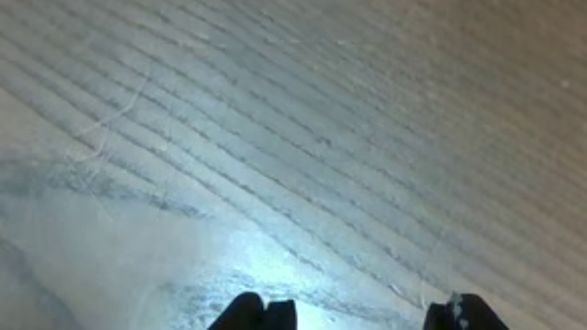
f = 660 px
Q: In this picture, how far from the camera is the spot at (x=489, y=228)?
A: 22.2 centimetres
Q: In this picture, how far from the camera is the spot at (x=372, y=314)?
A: 23.6 centimetres
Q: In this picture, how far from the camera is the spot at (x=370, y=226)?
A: 22.7 centimetres
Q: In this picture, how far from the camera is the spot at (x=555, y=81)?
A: 20.5 centimetres
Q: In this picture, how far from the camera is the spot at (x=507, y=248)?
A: 22.3 centimetres
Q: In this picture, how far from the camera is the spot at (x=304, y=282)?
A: 23.6 centimetres
